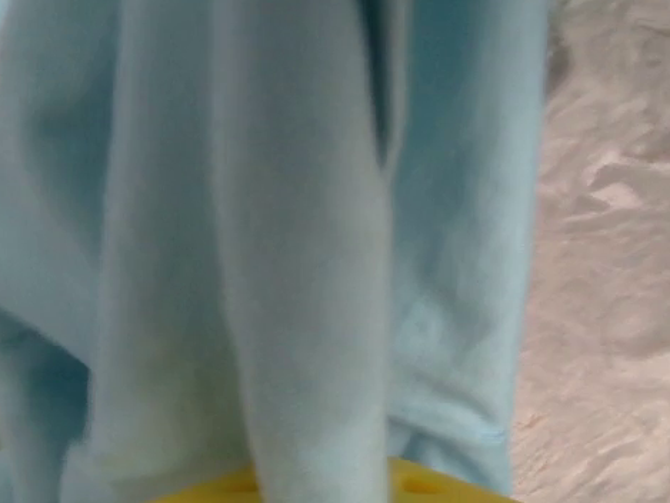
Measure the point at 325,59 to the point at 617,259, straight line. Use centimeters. Around 33.2 cm.
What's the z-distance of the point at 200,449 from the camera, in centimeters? 8.5 cm or so.
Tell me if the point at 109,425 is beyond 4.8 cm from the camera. Yes
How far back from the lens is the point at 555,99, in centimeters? 39.5 cm from the camera.
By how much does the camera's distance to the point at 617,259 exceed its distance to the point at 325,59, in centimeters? Around 28.3 cm deeper.
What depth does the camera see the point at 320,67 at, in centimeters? It's 5.7 cm away.
